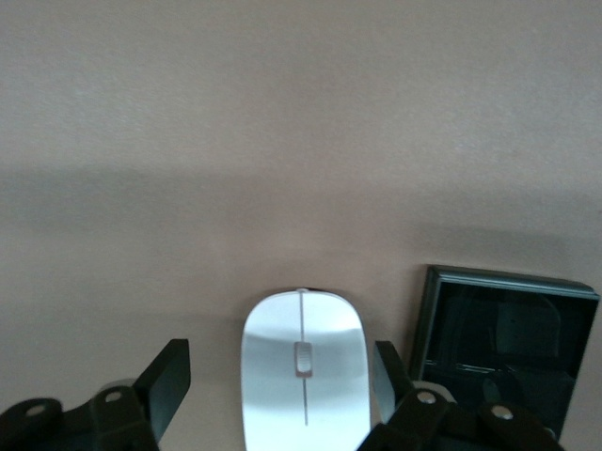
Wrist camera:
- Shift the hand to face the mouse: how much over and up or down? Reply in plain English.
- To center the mouse on the tool axis, the gripper moves 1.0 cm to the right and 0.7 cm up.
